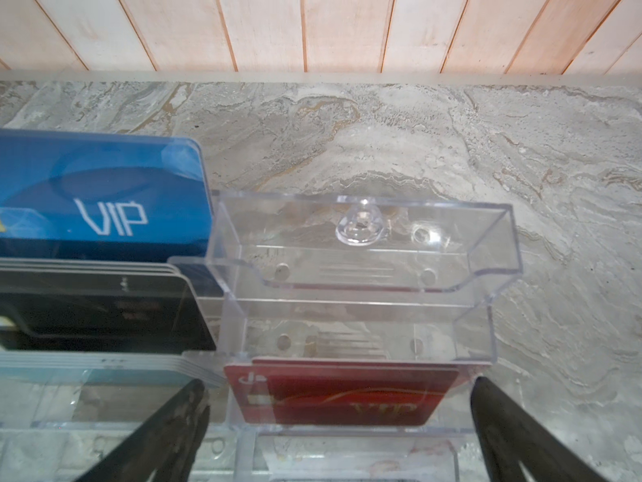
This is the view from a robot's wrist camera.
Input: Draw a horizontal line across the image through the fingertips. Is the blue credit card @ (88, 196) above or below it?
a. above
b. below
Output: a
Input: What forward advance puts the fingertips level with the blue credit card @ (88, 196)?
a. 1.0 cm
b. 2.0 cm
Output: b
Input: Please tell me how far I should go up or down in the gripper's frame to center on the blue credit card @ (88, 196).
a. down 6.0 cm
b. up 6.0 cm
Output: b
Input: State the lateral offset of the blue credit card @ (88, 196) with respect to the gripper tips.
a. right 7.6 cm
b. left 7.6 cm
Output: b
